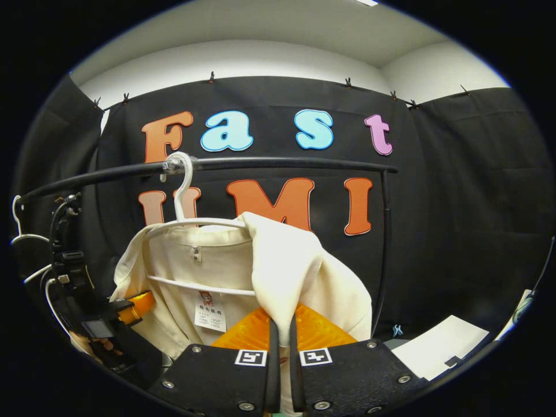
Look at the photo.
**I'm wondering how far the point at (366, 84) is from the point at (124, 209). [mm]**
1772 millimetres

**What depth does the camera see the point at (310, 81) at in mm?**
820 millimetres

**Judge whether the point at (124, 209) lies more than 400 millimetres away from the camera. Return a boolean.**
true

